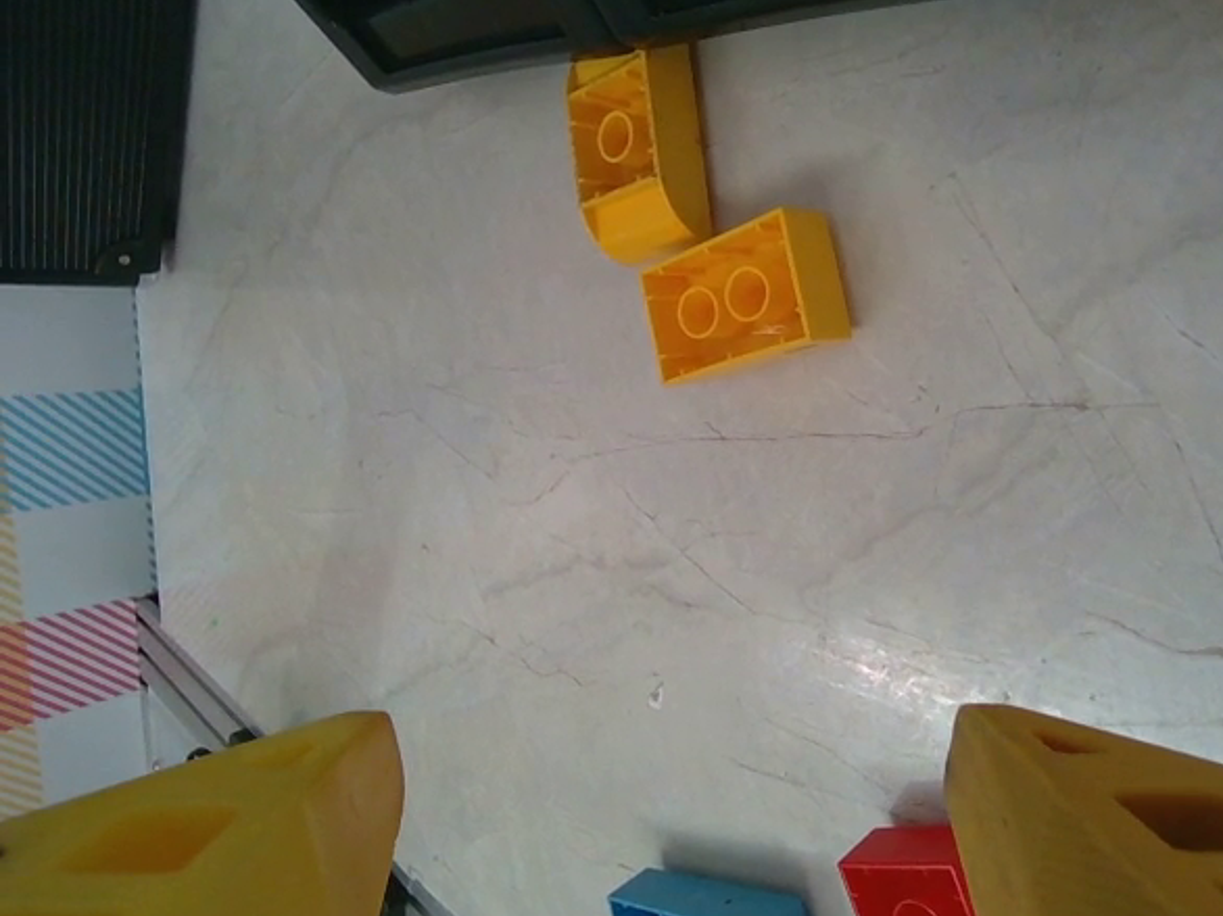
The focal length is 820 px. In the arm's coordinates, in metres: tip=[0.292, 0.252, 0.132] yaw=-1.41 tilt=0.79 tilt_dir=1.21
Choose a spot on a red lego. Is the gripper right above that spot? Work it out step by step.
Red lego: pixel (906, 889)
Going straight down, the gripper lands at: (1026, 559)
Error right in the image: about -0.019 m
Error up in the image: about -0.078 m
Image right, in the arm's axes = (cos(yaw), sin(yaw)) = (cos(-1.41), sin(-1.41)) = (0.160, -0.987)
Image up, in the arm's axes = (-sin(yaw), cos(yaw)) = (0.987, 0.160)
Move = error right * image right + error up * image up = -0.019 * (0.160, -0.987) + (-0.078) * (0.987, 0.160) = (-0.080, 0.006) m
New position = tip + move = (0.292, 0.252) + (-0.080, 0.006) = (0.212, 0.258) m
Distance to move = sqrt((-0.080)^2 + 0.006^2) = 0.080 m
Lined up (within 0.02 m)? 0.080 >= 0.02, so no
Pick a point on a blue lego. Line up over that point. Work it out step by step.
Blue lego: pixel (660, 906)
Going straight down, the gripper lands at: (1026, 559)
Error right in the image: about -0.097 m
Error up in the image: about -0.118 m
Image right, in the arm's axes = (cos(yaw), sin(yaw)) = (cos(-1.41), sin(-1.41)) = (0.160, -0.987)
Image up, in the arm's axes = (-sin(yaw), cos(yaw)) = (0.987, 0.160)
Move = error right * image right + error up * image up = -0.097 * (0.160, -0.987) + (-0.118) * (0.987, 0.160) = (-0.132, 0.077) m
New position = tip + move = (0.292, 0.252) + (-0.132, 0.077) = (0.160, 0.329) m
Distance to move = sqrt((-0.132)^2 + 0.077^2) = 0.153 m
Lined up already (within 0.02 m)? 0.153 >= 0.02, so no
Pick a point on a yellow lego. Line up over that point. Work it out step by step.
Yellow lego: pixel (641, 186)
Going straight down, the gripper lands at: (1026, 559)
Error right in the image: about -0.091 m
Error up in the image: about 0.091 m
Image right, in the arm's axes = (cos(yaw), sin(yaw)) = (cos(-1.41), sin(-1.41)) = (0.160, -0.987)
Image up, in the arm's axes = (-sin(yaw), cos(yaw)) = (0.987, 0.160)
Move = error right * image right + error up * image up = -0.091 * (0.160, -0.987) + 0.091 * (0.987, 0.160) = (0.075, 0.104) m
New position = tip + move = (0.292, 0.252) + (0.075, 0.104) = (0.367, 0.356) m
Distance to move = sqrt(0.075^2 + 0.104^2) = 0.128 m
Lined up already (within 0.02 m)? 0.128 >= 0.02, so no
